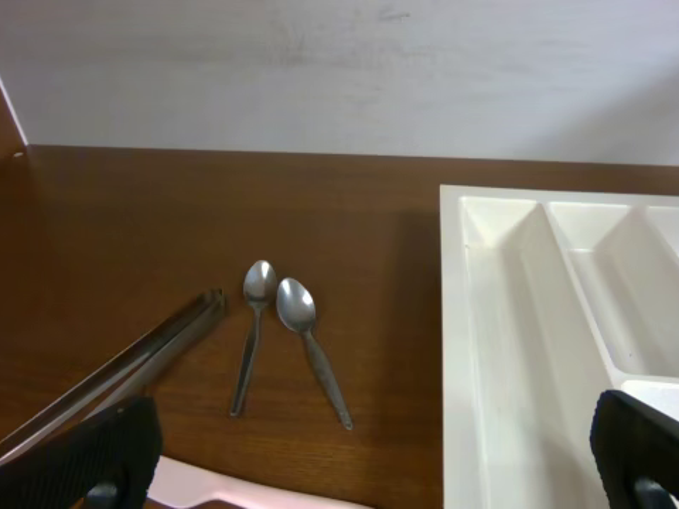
the spot at (614, 328) depth estimate:
340 millimeters.
the spot at (502, 143) vs the spot at (433, 217) farther:
The spot at (502, 143).
more remote of the spot at (461, 424) and the spot at (576, 149):
The spot at (576, 149).
the spot at (614, 328) / the spot at (337, 398) distance:
223 millimeters.
depth at the spot at (434, 437):
270 millimeters.
the spot at (337, 398) distance from viewpoint:
299 millimeters.
